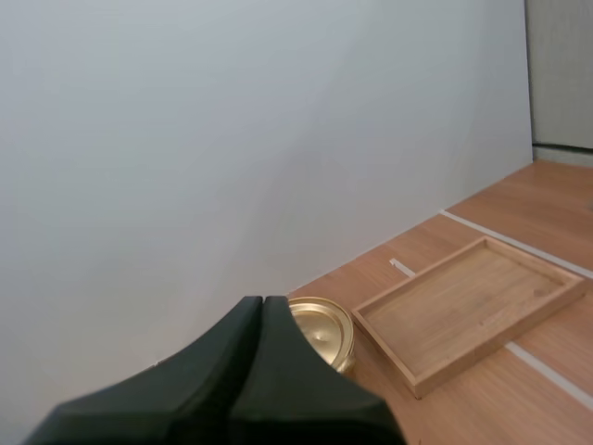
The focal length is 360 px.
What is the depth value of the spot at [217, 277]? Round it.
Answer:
61 cm
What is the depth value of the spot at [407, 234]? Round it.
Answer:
71 cm
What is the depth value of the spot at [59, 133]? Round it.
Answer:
46 cm
